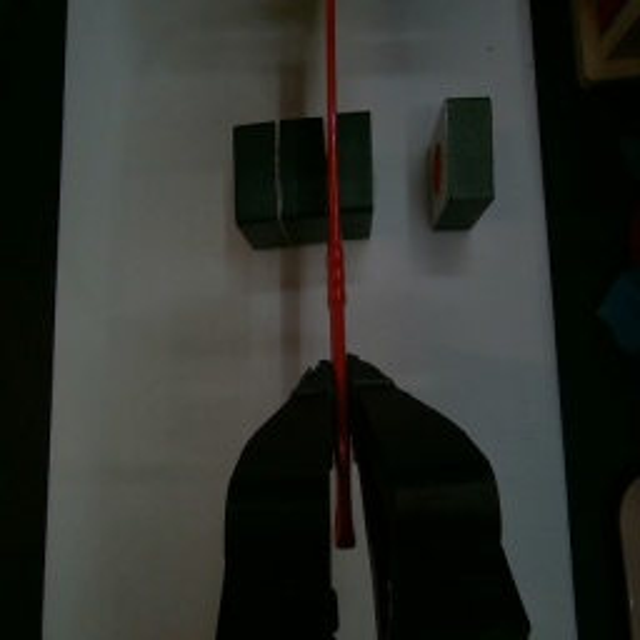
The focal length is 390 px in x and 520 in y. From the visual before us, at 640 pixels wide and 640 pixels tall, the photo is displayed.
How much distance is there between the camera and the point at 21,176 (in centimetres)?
23.8

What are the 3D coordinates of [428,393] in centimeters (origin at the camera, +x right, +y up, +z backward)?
(5.7, -2.9, -20.9)

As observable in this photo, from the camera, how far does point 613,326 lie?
0.670 feet

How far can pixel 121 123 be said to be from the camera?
0.780 ft

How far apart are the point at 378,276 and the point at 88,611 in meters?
0.208

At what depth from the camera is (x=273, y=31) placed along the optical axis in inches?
9.35

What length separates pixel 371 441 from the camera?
0.296 ft

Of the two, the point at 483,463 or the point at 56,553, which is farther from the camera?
the point at 56,553

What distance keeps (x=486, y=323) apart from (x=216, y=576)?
17.7cm

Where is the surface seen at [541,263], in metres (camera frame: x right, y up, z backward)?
(0.119, 0.023, -0.212)

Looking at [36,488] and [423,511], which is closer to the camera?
[423,511]

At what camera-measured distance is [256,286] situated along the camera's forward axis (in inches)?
8.72

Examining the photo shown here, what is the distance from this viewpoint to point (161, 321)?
22.3 cm

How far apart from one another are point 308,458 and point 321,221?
0.125 meters

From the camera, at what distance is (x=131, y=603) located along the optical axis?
208 millimetres

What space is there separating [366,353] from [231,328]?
0.076m

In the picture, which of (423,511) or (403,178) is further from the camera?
(403,178)

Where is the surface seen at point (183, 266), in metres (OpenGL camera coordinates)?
(-0.080, 0.024, -0.226)

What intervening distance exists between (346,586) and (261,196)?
6.08 inches

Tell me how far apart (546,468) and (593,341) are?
5.7cm

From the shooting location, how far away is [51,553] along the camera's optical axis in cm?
21.4
